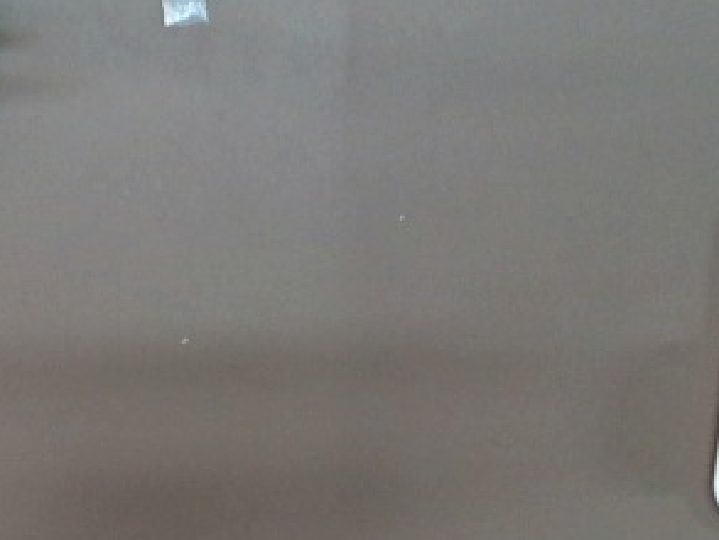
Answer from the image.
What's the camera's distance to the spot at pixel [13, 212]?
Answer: Looks like 0.530 m.
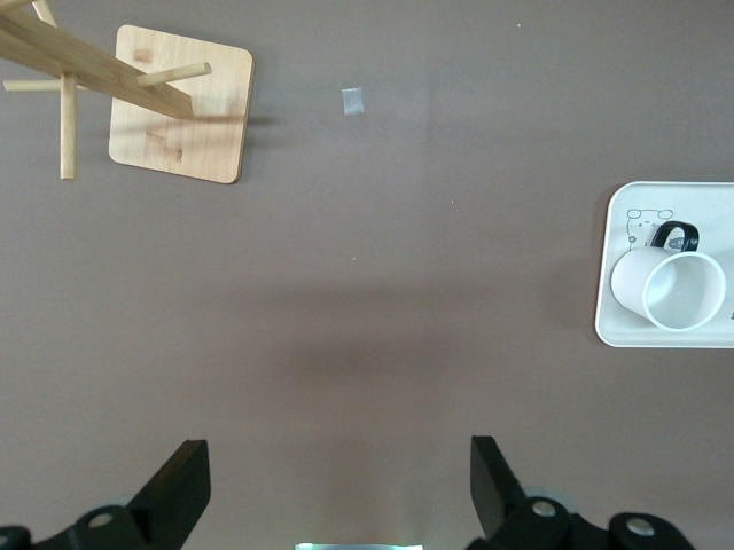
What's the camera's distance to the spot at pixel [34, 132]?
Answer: Looks like 0.548 m.
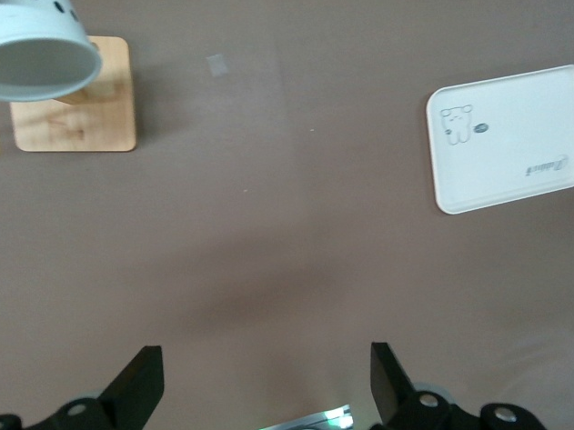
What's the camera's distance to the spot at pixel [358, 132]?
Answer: Looks like 0.582 m.
